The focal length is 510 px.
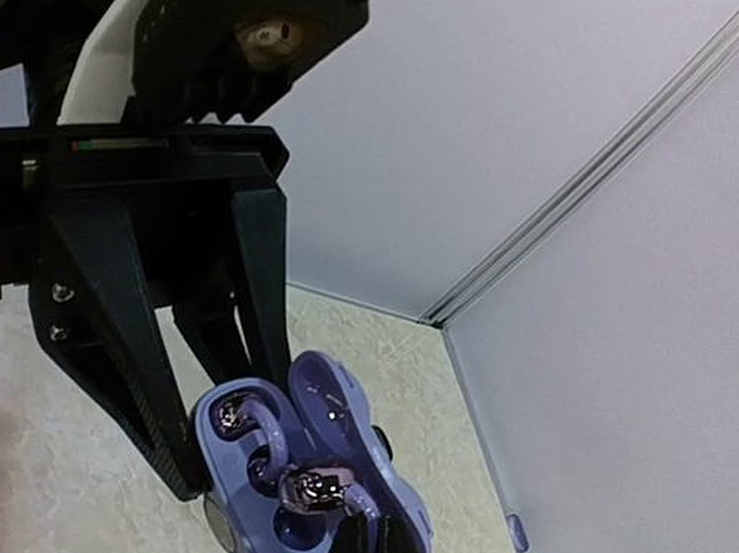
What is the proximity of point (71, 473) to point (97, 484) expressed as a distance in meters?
0.023

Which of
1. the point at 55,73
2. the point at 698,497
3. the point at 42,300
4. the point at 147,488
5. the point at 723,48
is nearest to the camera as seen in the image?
the point at 42,300

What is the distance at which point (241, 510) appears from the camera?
0.103 metres

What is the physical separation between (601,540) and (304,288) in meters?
0.530

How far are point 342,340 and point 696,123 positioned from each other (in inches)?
23.17

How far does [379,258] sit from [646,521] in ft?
1.728

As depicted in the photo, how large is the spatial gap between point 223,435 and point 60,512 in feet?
1.082

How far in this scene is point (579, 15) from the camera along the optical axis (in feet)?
1.681

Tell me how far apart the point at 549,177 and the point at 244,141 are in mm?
637

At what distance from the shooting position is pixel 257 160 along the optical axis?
153 millimetres

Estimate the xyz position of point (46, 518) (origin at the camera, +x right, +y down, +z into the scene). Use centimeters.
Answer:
(-25.0, 18.8, 30.7)

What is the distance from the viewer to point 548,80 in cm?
57.8

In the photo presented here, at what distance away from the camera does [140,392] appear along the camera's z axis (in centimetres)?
10.8

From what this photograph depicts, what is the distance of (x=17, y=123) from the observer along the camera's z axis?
0.462 metres

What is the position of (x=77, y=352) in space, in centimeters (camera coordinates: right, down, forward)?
(-8.7, 2.3, 13.4)

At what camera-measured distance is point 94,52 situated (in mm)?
106

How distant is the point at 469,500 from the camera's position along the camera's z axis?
61.8 centimetres

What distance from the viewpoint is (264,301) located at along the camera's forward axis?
136 millimetres

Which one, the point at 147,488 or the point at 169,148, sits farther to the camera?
the point at 147,488

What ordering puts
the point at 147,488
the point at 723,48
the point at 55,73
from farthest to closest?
the point at 723,48 → the point at 147,488 → the point at 55,73

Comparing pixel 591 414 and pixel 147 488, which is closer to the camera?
pixel 147 488

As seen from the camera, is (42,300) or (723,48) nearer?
(42,300)

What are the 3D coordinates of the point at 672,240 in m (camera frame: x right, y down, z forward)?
(0.405, -0.047, 0.592)
